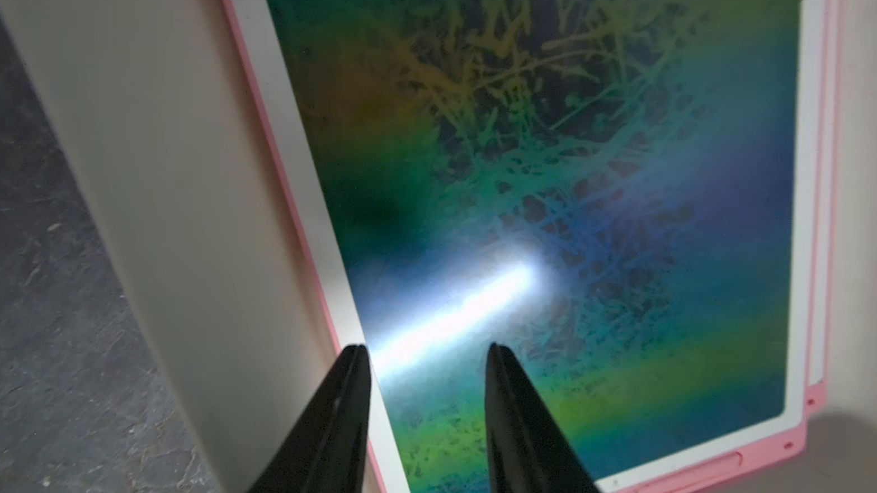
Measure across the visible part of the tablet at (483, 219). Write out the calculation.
Actual size ~ 19.4 cm
Edge pixels: (294, 219), (830, 219)
Size in pixels = 830 - 294 = 536 px
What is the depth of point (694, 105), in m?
0.125
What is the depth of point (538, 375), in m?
0.142
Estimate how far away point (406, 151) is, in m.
0.121
